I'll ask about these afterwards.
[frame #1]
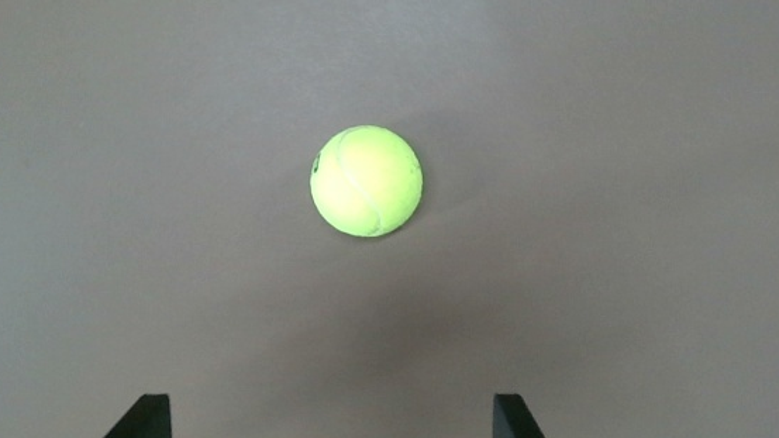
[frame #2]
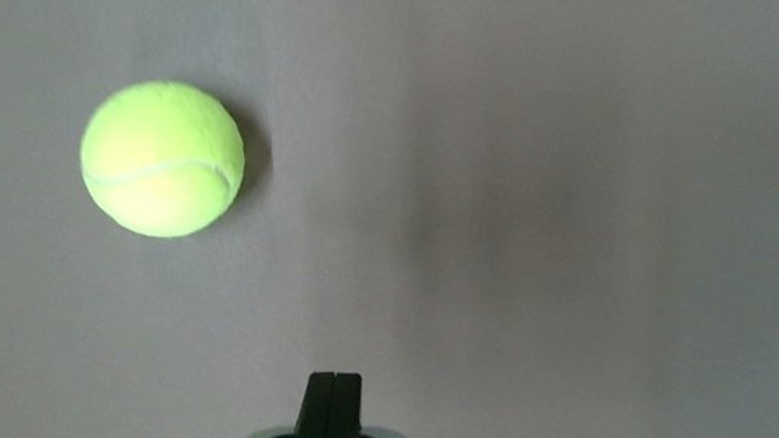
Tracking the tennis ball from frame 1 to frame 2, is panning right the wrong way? yes
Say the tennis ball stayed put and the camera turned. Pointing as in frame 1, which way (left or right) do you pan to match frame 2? right
